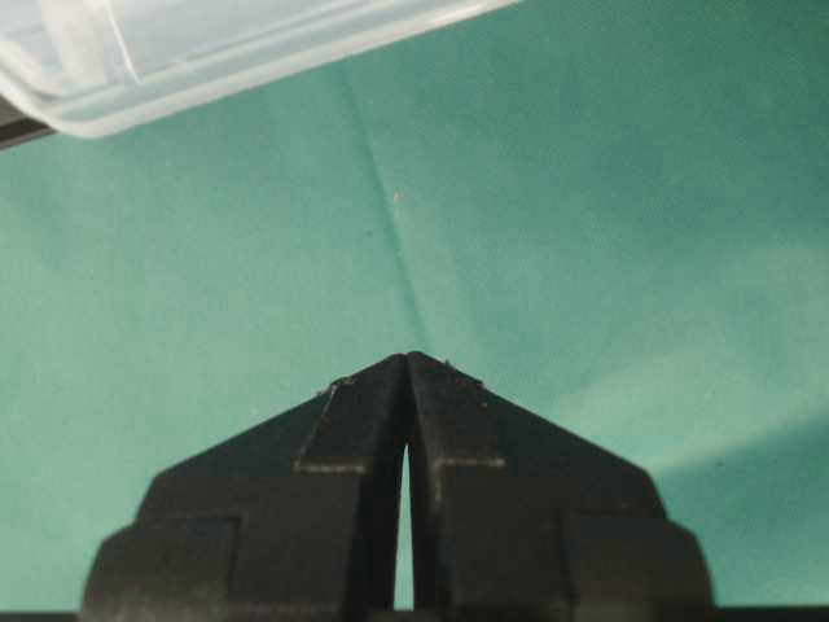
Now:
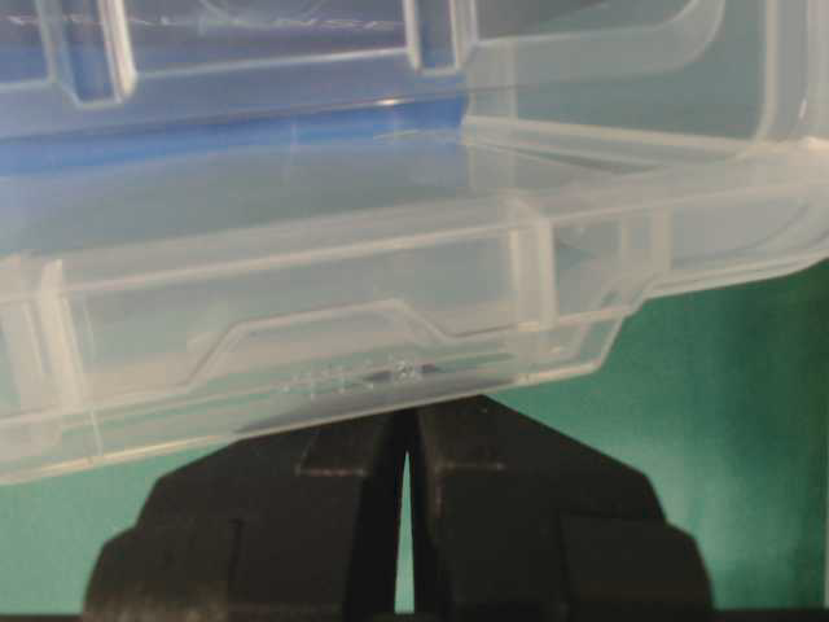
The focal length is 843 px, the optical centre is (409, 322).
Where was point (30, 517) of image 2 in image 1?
[140, 373]
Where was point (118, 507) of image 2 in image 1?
[223, 349]
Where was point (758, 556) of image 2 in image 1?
out of view
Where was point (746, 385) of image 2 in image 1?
out of view
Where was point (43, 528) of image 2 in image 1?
[154, 382]
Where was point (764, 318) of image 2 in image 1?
out of view
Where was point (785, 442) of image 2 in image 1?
out of view
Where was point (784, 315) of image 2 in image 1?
out of view
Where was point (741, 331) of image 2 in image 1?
out of view
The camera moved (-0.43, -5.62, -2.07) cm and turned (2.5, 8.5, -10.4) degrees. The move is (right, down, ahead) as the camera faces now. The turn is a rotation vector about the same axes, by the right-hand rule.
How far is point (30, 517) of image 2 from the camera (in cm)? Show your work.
Same point in image 1: (140, 373)
Lens distortion: small
Without the rotation = (140, 373) rotated by (-2.5, -8.5, 10.4) degrees = (-15, 350)
Disparity in y = 350 - 517 = -167 px
Pixels from centre = 350 - 322 = 28 px
Depth = (focal length · move down - pixels from centre · move ahead) / disparity = (843 · (-5.62) - 28 · (-2.07)) / (-167) = (-4737.66 - (-57.96)) / (-167) = -4679.7 / (-167) = 28.0 cm
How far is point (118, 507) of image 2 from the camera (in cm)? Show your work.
Same point in image 1: (223, 349)
Lens distortion: small
Without the rotation = (223, 349) rotated by (-2.5, -8.5, 10.4) degrees = (81, 340)
Disparity in y = 340 - 507 = -167 px
Pixels from centre = 340 - 322 = 18 px
Depth = (focal length · move down - pixels from centre · move ahead) / disparity = (843 · (-5.62) - 18 · (-2.07)) / (-167) = (-4737.66 - (-37.26)) / (-167) = -4700.4 / (-167) = 28.1 cm
